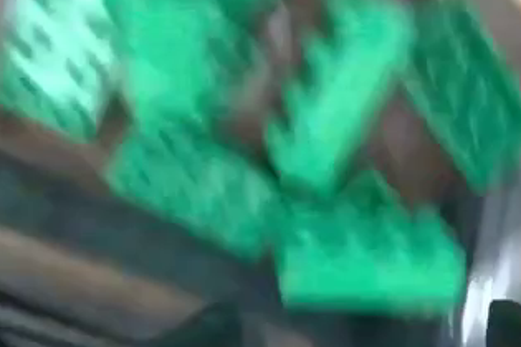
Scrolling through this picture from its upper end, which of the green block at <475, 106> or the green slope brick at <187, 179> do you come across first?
The green block
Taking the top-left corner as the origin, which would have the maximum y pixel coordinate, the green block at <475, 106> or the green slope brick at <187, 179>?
The green slope brick
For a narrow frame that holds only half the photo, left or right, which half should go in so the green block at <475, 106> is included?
Right
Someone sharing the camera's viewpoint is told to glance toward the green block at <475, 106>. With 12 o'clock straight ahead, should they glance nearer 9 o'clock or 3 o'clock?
3 o'clock
